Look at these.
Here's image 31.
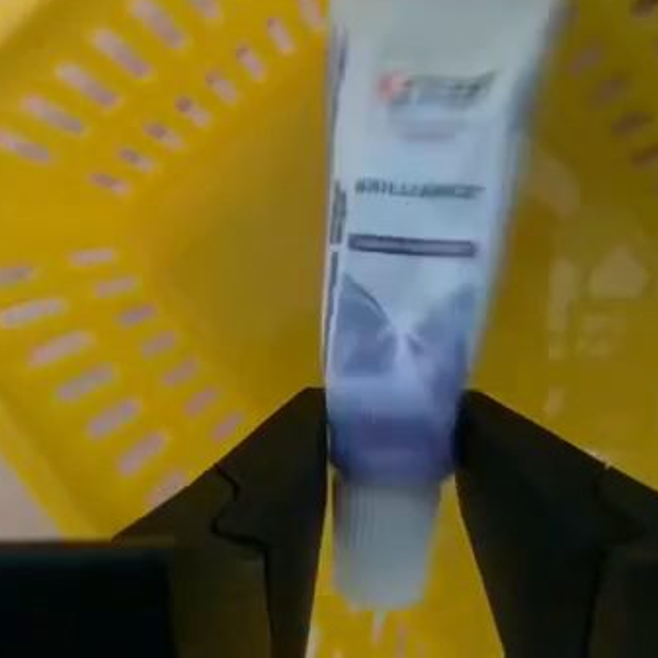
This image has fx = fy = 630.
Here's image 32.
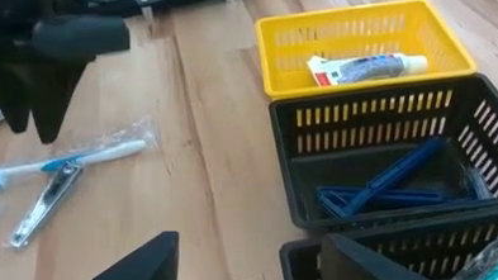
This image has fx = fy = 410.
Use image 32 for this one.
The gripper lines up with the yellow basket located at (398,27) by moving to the right.
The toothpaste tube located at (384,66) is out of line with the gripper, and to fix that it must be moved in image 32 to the left.
